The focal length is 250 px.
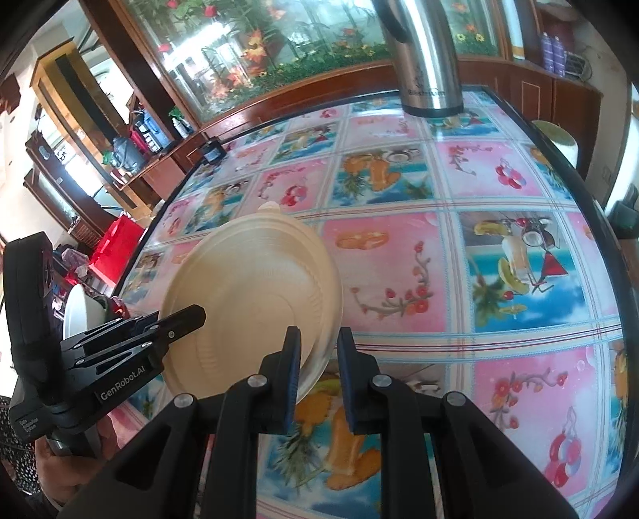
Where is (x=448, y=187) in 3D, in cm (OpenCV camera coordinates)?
(14.7, -9.4, 23.8)

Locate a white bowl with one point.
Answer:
[82,315]

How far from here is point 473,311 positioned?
161mm

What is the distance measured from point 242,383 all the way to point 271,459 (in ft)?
0.434

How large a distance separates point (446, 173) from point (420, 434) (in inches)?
11.31

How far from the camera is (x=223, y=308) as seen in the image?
18.7cm

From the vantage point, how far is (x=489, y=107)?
1.009 feet

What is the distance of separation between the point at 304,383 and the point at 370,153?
320 millimetres

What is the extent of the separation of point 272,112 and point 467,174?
1.206 meters

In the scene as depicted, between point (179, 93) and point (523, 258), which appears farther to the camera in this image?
point (179, 93)

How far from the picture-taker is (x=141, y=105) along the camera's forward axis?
115.2 cm

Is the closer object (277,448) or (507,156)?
(277,448)

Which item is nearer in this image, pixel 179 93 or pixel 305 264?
pixel 305 264

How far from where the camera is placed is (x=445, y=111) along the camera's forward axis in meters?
0.318

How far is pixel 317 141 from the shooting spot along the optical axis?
1.334ft

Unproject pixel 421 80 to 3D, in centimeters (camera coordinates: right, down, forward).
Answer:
(17.0, -31.2, 28.9)

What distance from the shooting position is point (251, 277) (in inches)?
7.46

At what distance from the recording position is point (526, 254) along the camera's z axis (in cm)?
16.2
